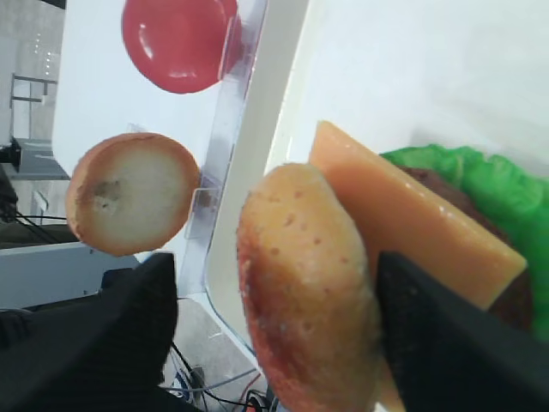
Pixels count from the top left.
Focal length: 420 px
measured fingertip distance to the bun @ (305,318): 2 centimetres
